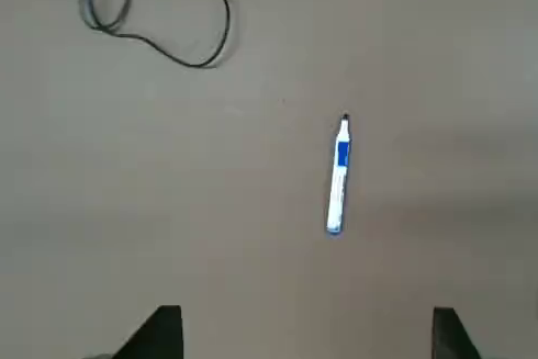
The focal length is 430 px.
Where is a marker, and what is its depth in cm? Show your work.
Position in the image: (342, 158)
Edge pixels: (333, 233), (345, 114)
Span in pixels = sqrt((345 - 333)^2 + (233 - 114)^2) = 120 px
Real span: about 13.7 cm
Depth = focal length * real span / span in pixels = 430 * 13.7 / 120 = 49.1 cm
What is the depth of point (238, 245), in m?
0.500
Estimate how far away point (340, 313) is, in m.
0.509
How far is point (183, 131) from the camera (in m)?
0.482
